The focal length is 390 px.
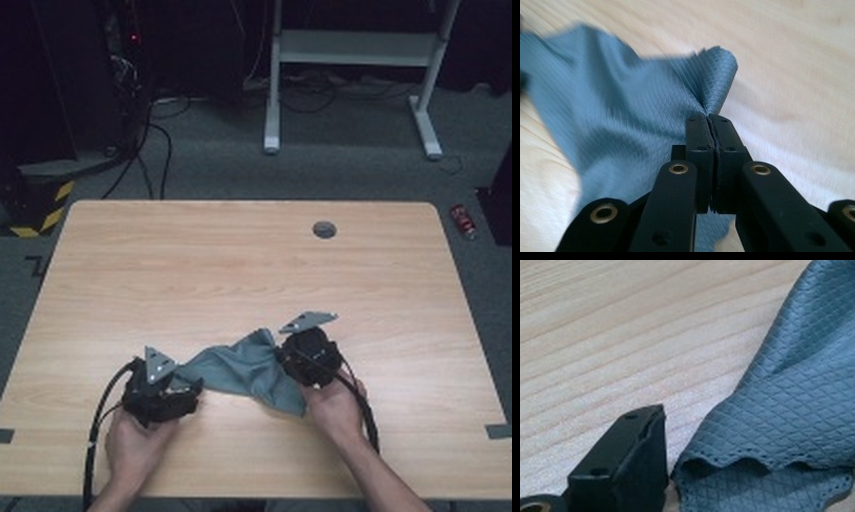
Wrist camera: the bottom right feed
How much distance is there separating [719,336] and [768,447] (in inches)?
2.23

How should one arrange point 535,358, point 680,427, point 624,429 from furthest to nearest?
point 535,358, point 680,427, point 624,429

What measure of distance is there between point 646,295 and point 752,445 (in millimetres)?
83

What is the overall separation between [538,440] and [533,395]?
0.017 meters

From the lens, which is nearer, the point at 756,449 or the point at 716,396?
the point at 756,449

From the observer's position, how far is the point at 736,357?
0.129 meters

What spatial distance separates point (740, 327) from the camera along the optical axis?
0.136m

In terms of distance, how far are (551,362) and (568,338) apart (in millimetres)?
10

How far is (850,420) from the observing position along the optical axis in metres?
0.089

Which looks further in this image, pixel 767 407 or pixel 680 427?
pixel 680 427

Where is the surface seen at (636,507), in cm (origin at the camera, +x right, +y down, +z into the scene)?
(-0.9, 2.3, 7.4)

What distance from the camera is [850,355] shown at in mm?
97

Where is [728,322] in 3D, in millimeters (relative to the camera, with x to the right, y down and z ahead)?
(15, -22, 138)

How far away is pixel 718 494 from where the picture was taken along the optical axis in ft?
0.295

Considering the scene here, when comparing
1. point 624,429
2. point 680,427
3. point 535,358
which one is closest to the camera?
point 624,429

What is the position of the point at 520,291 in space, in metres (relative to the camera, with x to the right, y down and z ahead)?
(-0.061, -0.034, 0.157)

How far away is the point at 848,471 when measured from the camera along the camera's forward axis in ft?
0.293

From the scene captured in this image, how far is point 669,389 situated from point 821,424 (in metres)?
0.052

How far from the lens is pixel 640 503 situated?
0.076 m

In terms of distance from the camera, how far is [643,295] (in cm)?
14.9

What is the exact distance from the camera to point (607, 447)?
76 millimetres

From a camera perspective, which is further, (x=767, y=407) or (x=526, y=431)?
(x=526, y=431)

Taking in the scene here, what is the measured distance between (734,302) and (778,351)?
0.048 m
